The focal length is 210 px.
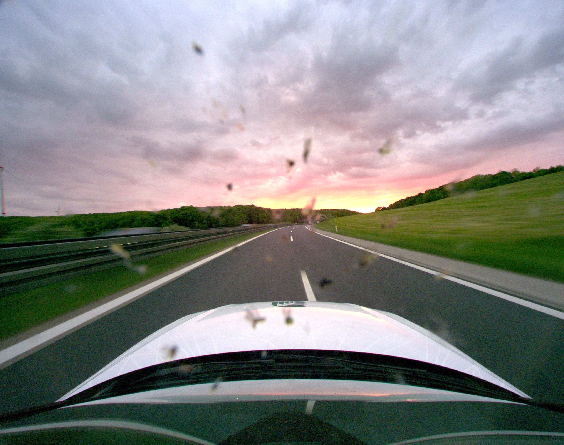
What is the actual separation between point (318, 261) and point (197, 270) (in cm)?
444

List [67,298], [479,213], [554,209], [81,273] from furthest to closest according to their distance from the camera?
[479,213]
[554,209]
[81,273]
[67,298]

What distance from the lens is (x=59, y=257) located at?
234 inches

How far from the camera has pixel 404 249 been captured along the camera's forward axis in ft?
37.0

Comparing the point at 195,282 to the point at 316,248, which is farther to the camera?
the point at 316,248

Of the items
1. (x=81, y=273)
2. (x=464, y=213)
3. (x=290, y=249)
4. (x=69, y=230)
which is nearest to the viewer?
(x=81, y=273)

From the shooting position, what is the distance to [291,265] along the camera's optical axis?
7.47m

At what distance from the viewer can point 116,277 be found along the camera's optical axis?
5.59 meters

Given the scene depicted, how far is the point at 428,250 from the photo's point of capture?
10297 millimetres

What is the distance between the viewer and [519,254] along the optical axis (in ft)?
23.6

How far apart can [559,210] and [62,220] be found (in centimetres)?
5367

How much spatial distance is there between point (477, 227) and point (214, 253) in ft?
80.5

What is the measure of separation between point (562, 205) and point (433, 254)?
115ft

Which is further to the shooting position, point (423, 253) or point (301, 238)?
point (301, 238)

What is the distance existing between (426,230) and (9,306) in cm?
2894

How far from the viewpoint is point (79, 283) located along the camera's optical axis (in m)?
5.00

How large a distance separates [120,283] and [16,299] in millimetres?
1599

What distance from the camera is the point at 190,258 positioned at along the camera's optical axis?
8579 mm

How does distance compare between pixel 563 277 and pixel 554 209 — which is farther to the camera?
pixel 554 209

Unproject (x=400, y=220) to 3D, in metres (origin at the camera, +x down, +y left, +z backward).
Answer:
(-0.08, -23.84, -44.07)

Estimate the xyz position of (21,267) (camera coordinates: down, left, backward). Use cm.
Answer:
(110, 633, -505)

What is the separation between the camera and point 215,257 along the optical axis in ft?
30.9

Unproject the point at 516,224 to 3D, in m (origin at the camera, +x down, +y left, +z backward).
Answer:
(0.31, -20.90, -19.12)
